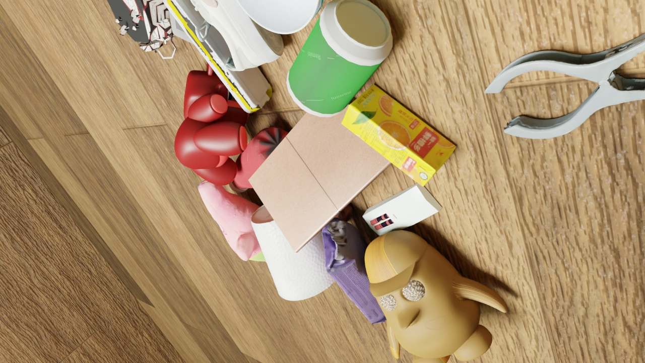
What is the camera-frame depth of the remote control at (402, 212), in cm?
70.6
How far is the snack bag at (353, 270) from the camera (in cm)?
77.4
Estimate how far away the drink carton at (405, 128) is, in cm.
58.7
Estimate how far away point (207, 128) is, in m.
0.71
